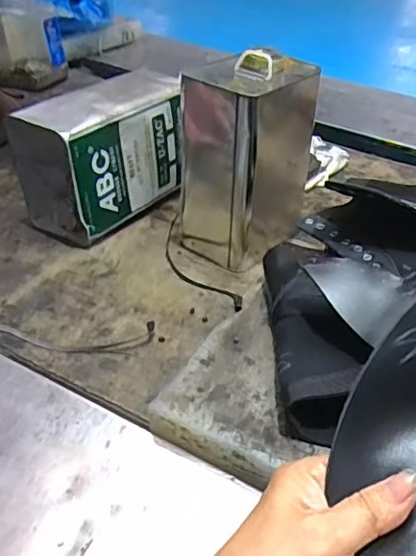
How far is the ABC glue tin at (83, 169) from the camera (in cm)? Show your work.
Endpoints: (92, 83), (92, 243)
Real span ~ 21.5 cm
Span in pixels = 243 - 83 = 160 px
Focal length ~ 550 px
Depth = focal length * real span / span in pixels = 550 * 21.5 / 160 = 73.9 cm
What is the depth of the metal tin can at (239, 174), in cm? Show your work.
Endpoints: (250, 48), (245, 270)
Real span ~ 28.1 cm
Span in pixels = sqrt((250 - 245)**2 + (270 - 48)**2) = 222 px
Depth = focal length * real span / span in pixels = 550 * 28.1 / 222 = 69.6 cm
